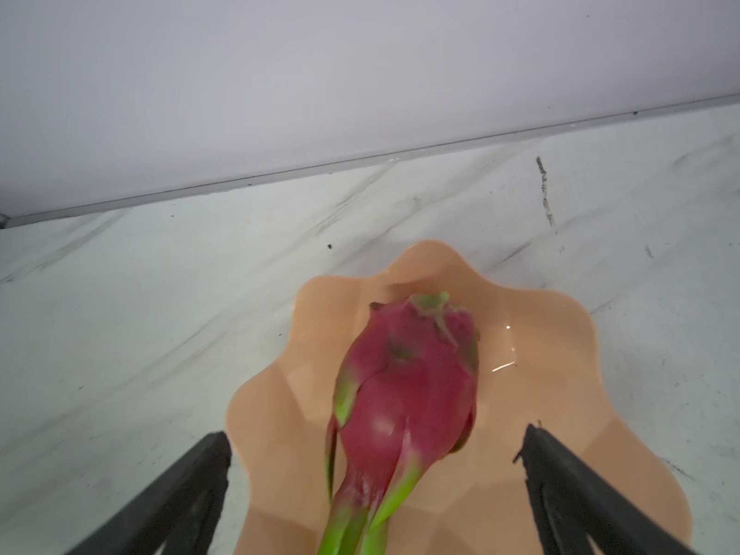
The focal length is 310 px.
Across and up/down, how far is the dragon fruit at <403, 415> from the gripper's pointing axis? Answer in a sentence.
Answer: The gripper should go 2 cm to the right and 5 cm down.
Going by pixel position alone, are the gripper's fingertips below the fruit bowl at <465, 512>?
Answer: No.
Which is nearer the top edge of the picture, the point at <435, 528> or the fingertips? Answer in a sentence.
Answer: The fingertips are closer to the top edge than the point at <435, 528>.
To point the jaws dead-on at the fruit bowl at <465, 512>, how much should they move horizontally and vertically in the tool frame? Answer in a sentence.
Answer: To center the fruit bowl at <465, 512> on the tool axis, the gripper moves 6 cm to the right and 13 cm down.
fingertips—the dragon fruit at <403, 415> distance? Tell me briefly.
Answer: Approximately 8 cm.
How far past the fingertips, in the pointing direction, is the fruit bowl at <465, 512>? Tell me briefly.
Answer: Approx. 5 cm.
